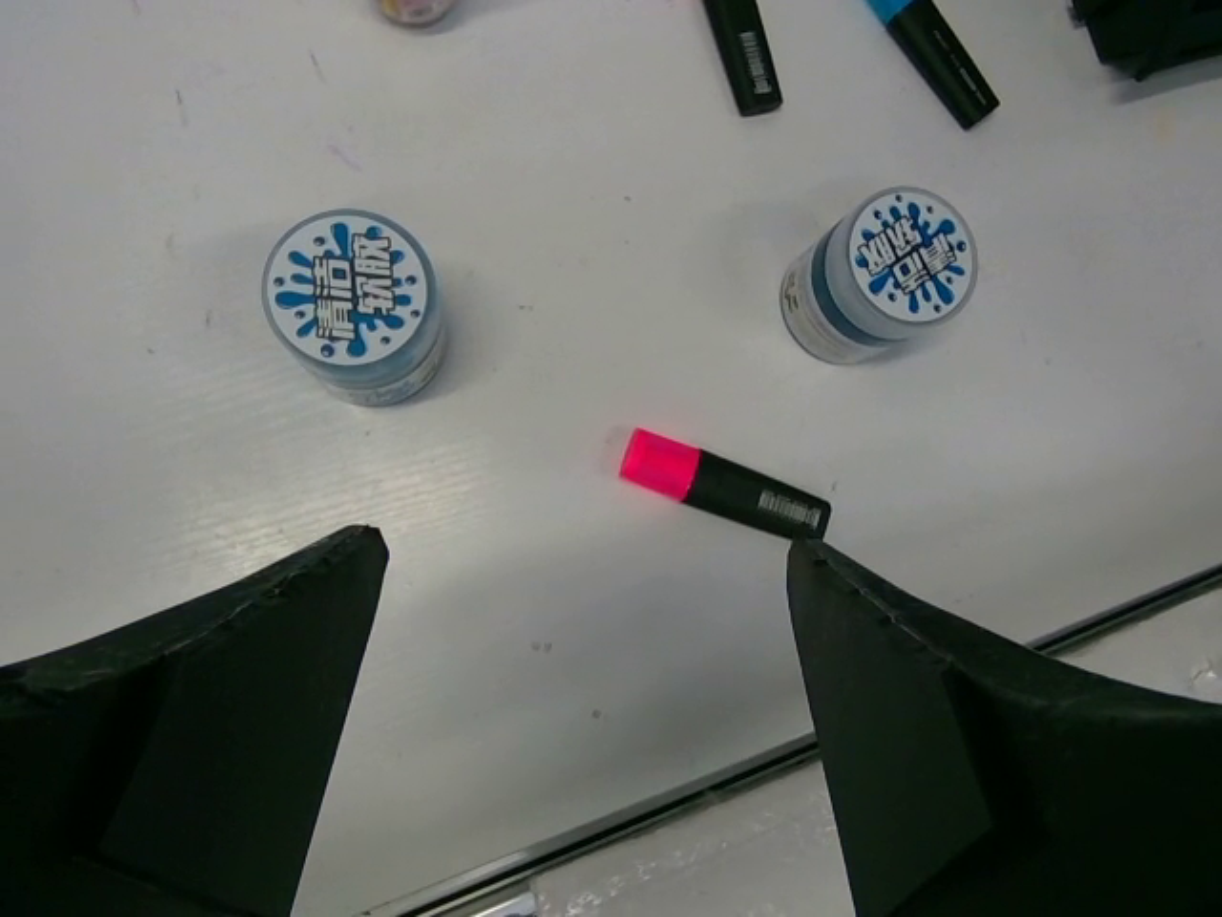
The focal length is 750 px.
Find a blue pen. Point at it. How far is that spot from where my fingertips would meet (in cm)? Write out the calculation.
Where the fingertips would meet: at (580, 549), depth ~ 14.9 cm
Blue pen: at (957, 62), depth ~ 40.0 cm
Forward = object depth - fingertip depth = 40.0 - 14.9 = 25.1 cm
Right of the fingertips ~ 19.3 cm
Down from the fingertips ~ -23.4 cm
Straight-line distance = sqrt(forward**2 + right**2 + down**2) = sqrt(25.1**2 + 19.3**2 + (-23.4)**2) = 39.4 cm
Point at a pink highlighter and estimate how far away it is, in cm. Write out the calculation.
Location: (673, 469)
Edges: (625, 451), (825, 526)
Size in the image = sqrt((825 - 625)**2 + (526 - 451)**2) = 214 px
Physical size ~ 10.5 cm
Depth = focal length * physical size / size in the image = 750 * 10.5 / 214 = 36.8 cm
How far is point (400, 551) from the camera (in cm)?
34.0
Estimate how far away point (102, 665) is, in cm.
7.9
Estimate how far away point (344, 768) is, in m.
0.326
